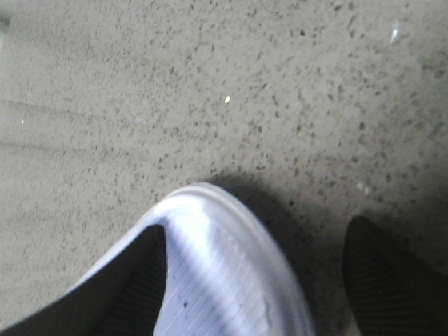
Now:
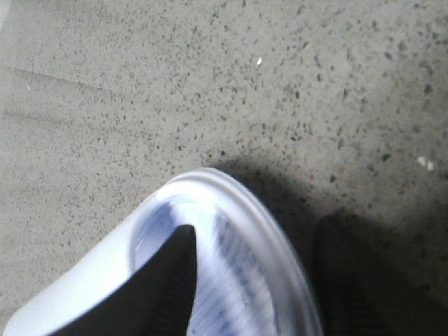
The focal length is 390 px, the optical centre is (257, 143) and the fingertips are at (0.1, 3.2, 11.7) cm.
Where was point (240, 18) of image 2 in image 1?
[210, 60]
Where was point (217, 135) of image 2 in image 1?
[194, 165]
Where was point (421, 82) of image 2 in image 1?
[356, 119]
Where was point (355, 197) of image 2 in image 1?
[310, 218]
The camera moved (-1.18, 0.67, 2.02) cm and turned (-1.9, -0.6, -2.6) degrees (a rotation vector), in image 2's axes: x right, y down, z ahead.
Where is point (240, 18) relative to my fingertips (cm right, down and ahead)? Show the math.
In image 1: (210, 60)
Lens distortion: small
Corrected for the turn = (210, 60) rotated by (1.9, 0.6, 2.6) degrees = (218, 45)
Parallax in y = 45 − 18 = 27 px
Pixels from centre = 45 − 143 = -98 px
Depth = (focal length × move down − pixels from centre × move ahead) ÷ parallax = (390 × 0.67 − (-98) × 2.02) ÷ 27 = (261.3 − (-197.96)) ÷ 27 = 459.26 ÷ 27 = 17.0 cm
Right of the camera = (x − centre x) × depth ÷ focal length = (240 − 257) × 17.0 ÷ 390 = -0.7 cm
Down from the camera = (y − centre y) × depth ÷ focal length = (18 − 143) × 17.0 ÷ 390 = -5.4 cm
From the fingertips = (right, down, depth) − fingertips = (-0.7, -5.4, 17.0) − (0.1, 3.2, 11.7) = (-0.8, -8.6, 5.3) cm
If I closed now, would that point be between the fingertips? no
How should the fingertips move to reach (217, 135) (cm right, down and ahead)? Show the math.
In image 1: (194, 165)
Lens distortion: small
Corrected for the turn = (194, 165) rotated by (1.9, 0.6, 2.6) degrees = (198, 149)
Parallax in x = 198 − 217 = -19 px
Pixels from centre = 198 − 257 = -59 px
Depth = (focal length × move right − pixels from centre × move ahead) ÷ parallax = (390 × (-1.18) − (-59) × 2.02) ÷ (-19) = (-460.2 − (-119.18)) ÷ (-19) = -341.02 ÷ (-19) = 17.9 cm
Right of the camera = (x − centre x) × depth ÷ focal length = (217 − 257) × 17.9 ÷ 390 = -1.8 cm
Down from the camera = (y − centre y) × depth ÷ focal length = (135 − 143) × 17.9 ÷ 390 = -0.4 cm
From the fingertips = (right, down, depth) − fingertips = (-1.8, -0.4, 17.9) − (0.1, 3.2, 11.7) = (-1.9, -3.6, 6.2) cm
If I closed now, would that point be between the fingertips? no
